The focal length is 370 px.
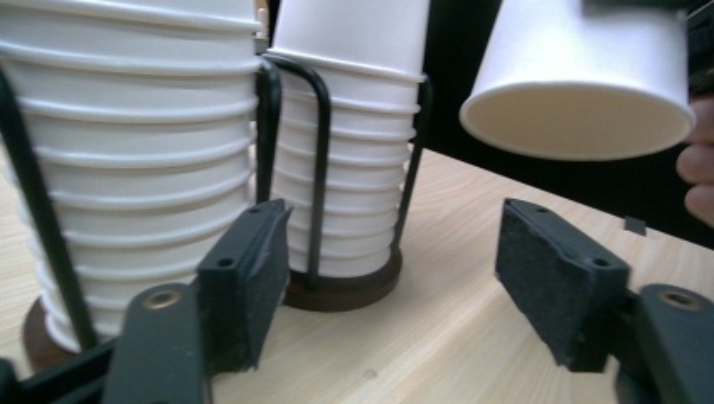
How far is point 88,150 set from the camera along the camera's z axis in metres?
0.111

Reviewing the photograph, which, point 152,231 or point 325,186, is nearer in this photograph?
point 152,231

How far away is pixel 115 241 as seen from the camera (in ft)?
0.408

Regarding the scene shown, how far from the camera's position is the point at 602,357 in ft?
0.239

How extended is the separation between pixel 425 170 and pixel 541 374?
313mm

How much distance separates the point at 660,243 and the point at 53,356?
0.475 m

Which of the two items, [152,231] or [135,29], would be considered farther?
[152,231]

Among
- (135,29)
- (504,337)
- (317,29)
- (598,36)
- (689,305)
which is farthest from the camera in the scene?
(504,337)

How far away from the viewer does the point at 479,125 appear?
6.79 inches

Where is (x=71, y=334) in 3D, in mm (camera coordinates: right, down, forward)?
(-116, 53, 147)

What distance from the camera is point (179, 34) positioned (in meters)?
0.110

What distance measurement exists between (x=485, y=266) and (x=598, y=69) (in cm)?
18.2

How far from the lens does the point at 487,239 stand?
323 millimetres

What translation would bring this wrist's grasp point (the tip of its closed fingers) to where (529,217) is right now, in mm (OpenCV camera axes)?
(33, -4, -24)

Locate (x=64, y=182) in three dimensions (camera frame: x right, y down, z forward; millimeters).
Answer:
(-93, -6, 115)

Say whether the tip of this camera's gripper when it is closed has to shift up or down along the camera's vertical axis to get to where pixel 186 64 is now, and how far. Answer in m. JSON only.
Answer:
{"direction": "up", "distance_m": 0.050}

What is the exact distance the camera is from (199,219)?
139 mm

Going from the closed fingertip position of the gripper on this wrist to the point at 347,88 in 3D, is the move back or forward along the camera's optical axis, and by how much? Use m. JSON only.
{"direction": "forward", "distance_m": 0.058}

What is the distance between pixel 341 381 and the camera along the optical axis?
169mm

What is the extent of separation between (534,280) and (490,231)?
0.269 metres

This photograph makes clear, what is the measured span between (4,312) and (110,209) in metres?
0.119

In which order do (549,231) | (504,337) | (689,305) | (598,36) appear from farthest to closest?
1. (504,337)
2. (598,36)
3. (549,231)
4. (689,305)

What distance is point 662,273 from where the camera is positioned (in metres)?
0.308

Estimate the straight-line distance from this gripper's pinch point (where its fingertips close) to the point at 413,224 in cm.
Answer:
22.0

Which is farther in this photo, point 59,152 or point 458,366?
point 458,366

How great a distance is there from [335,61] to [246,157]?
0.060m

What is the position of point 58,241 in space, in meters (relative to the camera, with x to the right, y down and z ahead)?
(-0.098, 0.013, 0.119)
